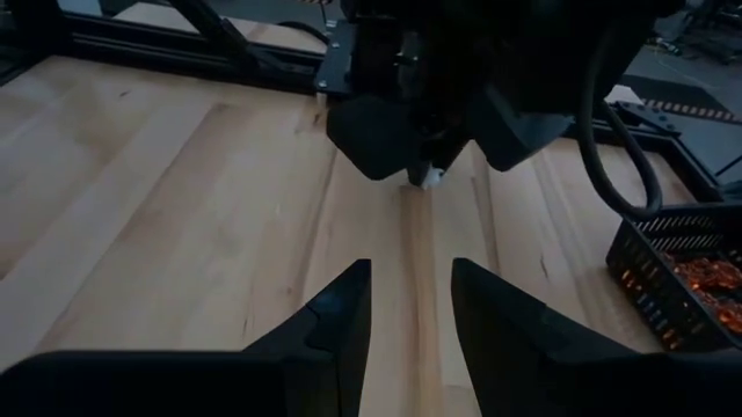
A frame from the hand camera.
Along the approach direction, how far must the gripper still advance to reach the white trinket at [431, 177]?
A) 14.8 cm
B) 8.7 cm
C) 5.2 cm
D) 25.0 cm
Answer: D) 25.0 cm
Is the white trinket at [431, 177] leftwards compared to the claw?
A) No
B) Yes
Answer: A) No
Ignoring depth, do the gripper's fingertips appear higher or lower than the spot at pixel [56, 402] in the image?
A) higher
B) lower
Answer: A) higher
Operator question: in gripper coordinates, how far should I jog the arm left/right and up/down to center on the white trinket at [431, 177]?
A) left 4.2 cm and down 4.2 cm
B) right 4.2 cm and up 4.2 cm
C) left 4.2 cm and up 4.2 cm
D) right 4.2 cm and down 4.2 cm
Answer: D) right 4.2 cm and down 4.2 cm
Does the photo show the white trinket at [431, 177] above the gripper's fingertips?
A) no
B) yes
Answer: B) yes
